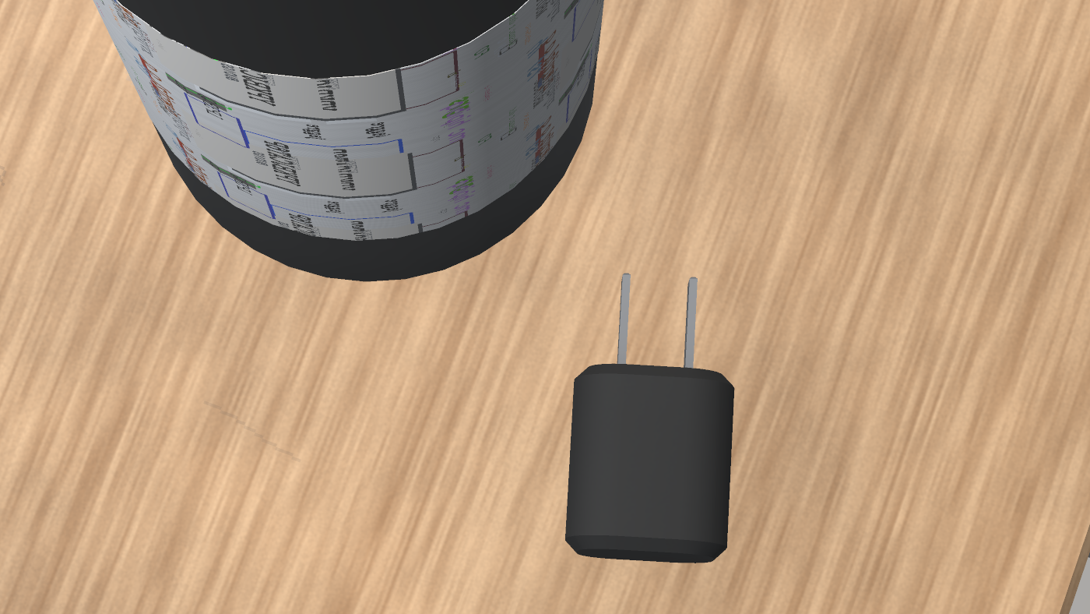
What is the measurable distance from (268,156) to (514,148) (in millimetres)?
49

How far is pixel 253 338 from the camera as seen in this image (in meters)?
0.59

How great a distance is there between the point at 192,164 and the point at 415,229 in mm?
41

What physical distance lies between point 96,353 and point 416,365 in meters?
0.06

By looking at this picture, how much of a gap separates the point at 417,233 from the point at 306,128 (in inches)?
3.36

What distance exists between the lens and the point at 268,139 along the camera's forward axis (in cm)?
48.2

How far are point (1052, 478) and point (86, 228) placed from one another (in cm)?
19.3

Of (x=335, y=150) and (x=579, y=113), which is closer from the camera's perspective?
(x=335, y=150)

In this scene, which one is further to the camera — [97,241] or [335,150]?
[97,241]

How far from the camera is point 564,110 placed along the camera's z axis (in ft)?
1.76

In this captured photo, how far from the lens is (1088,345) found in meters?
0.59

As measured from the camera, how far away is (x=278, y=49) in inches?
16.74

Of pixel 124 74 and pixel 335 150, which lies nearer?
pixel 335 150

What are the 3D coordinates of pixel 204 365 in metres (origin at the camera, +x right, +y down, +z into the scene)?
(-0.066, 0.011, 0.588)

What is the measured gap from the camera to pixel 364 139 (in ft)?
1.57

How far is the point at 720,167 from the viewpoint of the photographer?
59.7cm

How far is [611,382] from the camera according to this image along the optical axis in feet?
1.86

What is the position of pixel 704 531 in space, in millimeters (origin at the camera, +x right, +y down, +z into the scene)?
(29, 41, 562)

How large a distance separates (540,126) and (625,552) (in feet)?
0.29

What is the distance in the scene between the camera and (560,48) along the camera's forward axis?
0.49 meters

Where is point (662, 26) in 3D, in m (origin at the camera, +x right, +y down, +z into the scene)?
(0.023, -0.055, 0.602)
